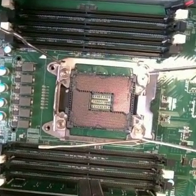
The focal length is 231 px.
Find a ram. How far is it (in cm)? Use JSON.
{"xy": [43, 182], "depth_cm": 21.0}
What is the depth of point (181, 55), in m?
0.206
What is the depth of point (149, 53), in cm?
20.3
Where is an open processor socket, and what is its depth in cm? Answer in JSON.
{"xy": [99, 102], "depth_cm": 21.1}
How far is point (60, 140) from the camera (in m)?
0.215
